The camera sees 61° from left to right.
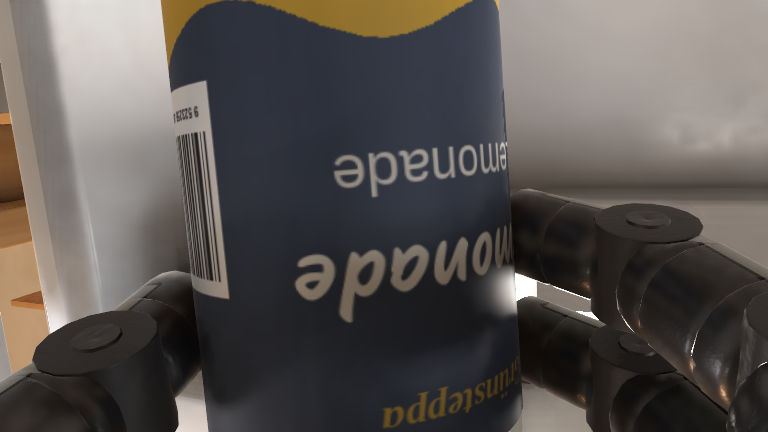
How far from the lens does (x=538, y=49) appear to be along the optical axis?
0.634m

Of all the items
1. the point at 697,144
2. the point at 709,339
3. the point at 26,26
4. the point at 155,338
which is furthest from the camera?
the point at 697,144

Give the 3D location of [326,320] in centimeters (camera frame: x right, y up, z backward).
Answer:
(-0.8, -1.5, -9.3)

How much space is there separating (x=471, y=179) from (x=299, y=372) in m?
0.038

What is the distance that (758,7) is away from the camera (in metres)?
0.543

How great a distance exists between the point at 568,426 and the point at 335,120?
17.1 centimetres

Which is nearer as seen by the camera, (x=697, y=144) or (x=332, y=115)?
(x=332, y=115)

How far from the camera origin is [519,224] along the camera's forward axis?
11.4 centimetres

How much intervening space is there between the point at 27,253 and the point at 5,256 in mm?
135

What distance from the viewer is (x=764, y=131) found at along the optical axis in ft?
1.833

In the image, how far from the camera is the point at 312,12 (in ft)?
0.292

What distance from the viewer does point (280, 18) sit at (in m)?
0.090

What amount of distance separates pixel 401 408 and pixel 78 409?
0.045 metres

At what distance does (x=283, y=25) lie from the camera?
9.0 cm

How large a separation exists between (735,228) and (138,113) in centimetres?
41.0

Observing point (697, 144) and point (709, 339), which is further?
point (697, 144)

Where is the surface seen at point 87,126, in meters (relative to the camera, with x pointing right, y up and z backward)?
(-0.129, 0.039, -0.284)

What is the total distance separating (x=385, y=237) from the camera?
93 mm

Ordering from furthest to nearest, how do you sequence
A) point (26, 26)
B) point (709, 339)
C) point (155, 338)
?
point (26, 26) → point (155, 338) → point (709, 339)

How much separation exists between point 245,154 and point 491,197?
1.52 inches

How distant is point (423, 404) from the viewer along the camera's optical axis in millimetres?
96

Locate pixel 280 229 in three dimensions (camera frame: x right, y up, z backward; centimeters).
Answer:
(-1.5, -0.2, -9.3)

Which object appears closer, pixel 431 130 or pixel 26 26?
pixel 431 130
